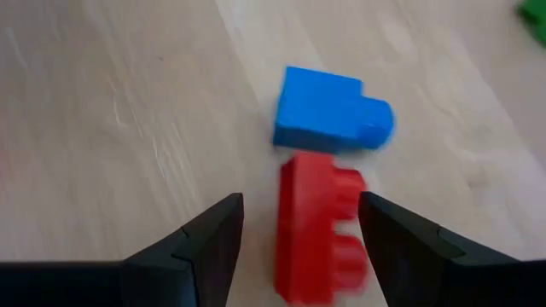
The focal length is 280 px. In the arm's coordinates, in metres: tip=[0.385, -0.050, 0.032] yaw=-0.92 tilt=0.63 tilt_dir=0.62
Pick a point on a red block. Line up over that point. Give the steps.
Red block: pixel (320, 223)
Spot straight below the gripper: (300, 203)
Error right in the image ~ 0.008 m
Error up in the image ~ -0.009 m
Image right, in the arm's axes = (cos(yaw), sin(yaw)) = (cos(-0.92), sin(-0.92)) = (0.606, -0.796)
Image up, in the arm's axes = (-sin(yaw), cos(yaw)) = (0.796, 0.606)
Move = error right * image right + error up * image up = 0.008 * (0.606, -0.796) + (-0.009) * (0.796, 0.606) = (-0.002, -0.012) m
Goal = tip + move = (0.385, -0.050) + (-0.002, -0.012) = (0.383, -0.062) m
Distance to move = sqrt((-0.002)**2 + (-0.012)**2) = 0.012 m
Lined up already (within 0.02 m)? 0.012 < 0.02, so yes
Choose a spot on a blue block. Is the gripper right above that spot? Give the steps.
Blue block: pixel (328, 118)
Spot straight below the gripper: (300, 203)
Error right in the image ~ 0.013 m
Error up in the image ~ 0.039 m
Image right, in the arm's axes = (cos(yaw), sin(yaw)) = (cos(-0.92), sin(-0.92)) = (0.606, -0.796)
Image up, in the arm's axes = (-sin(yaw), cos(yaw)) = (0.796, 0.606)
Move = error right * image right + error up * image up = 0.013 * (0.606, -0.796) + 0.039 * (0.796, 0.606) = (0.039, 0.013) m
Goal = tip + move = (0.385, -0.050) + (0.039, 0.013) = (0.424, -0.037) m
Distance to move = sqrt(0.039**2 + 0.013**2) = 0.041 m
Lined up (within 0.02 m)? 0.041 >= 0.02, so no
